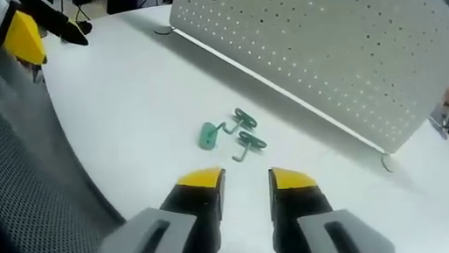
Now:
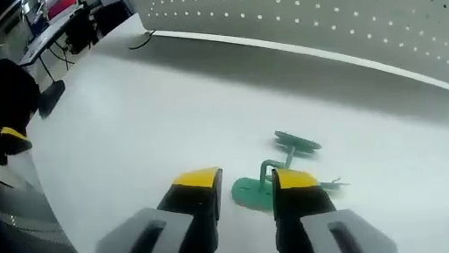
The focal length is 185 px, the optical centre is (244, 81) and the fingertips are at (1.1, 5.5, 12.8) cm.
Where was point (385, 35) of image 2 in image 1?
[330, 95]
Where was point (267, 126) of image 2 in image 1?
[238, 124]
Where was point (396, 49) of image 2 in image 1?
[335, 107]
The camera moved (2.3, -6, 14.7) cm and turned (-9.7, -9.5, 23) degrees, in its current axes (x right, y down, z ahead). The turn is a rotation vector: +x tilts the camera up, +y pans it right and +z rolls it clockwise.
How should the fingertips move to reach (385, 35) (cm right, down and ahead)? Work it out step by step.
Match in image 1: (330, 95)
Lens distortion: too large to triangulate
Depth by eye ~ 18.4 cm
Right of the camera ~ 18.5 cm
Down from the camera ~ -6.0 cm
From the fingertips = (right, down, depth) - fingertips = (18.5, -6.0, 18.4) - (1.1, 5.5, 12.8) = (17.4, -11.5, 5.6) cm
Would the fingertips close on that exact spot? no
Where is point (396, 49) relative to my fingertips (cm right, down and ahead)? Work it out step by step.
Match in image 1: (335, 107)
Lens distortion: too large to triangulate
Depth by eye ~ 18.7 cm
Right of the camera ~ 20.8 cm
Down from the camera ~ -4.4 cm
From the fingertips = (right, down, depth) - fingertips = (20.8, -4.4, 18.7) - (1.1, 5.5, 12.8) = (19.7, -9.9, 5.9) cm
Would the fingertips close on that exact spot? no
